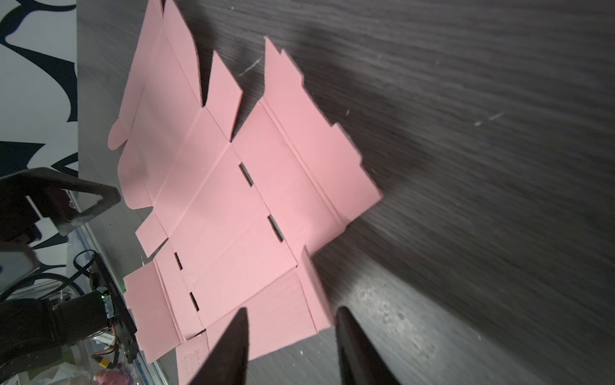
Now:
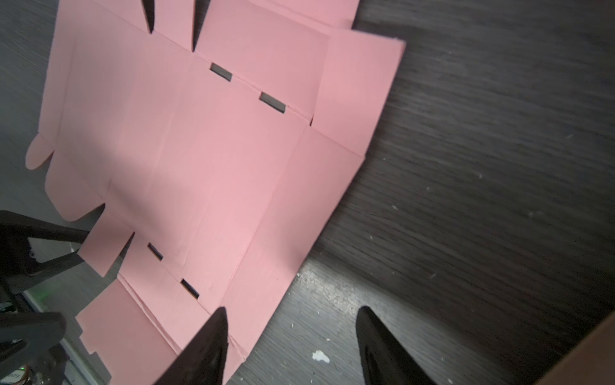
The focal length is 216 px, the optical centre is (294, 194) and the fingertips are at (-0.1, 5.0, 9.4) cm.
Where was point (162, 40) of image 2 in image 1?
[210, 117]
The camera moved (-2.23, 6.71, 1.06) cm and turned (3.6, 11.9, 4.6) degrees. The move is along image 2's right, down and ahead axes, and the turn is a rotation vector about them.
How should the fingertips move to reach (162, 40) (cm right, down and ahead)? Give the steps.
In image 1: (210, 117)
Lens distortion: small
With the camera's turn undone = (210, 117) rotated by (-3.6, -11.9, -4.6) degrees = (149, 134)
Shift in y = 134 − 40 = 94 px
Pixels from centre = 134 − 194 = -60 px
Depth = (focal length × move down − pixels from centre × move ahead) / shift = (216 × 6.71 − (-60) × 1.06) / 94 = (1449.36 − (-63.6)) / 94 = 1512.96 / 94 = 16.1 cm
Right of the camera ≈ -9.8 cm
Down from the camera ≈ -10.8 cm
Offset = (right, down, depth) − fingertips = (-9.8, -10.8, 16.1) − (-0.1, 5.0, 9.4) = (-9.7, -15.8, 6.7) cm
Between the fingers? no
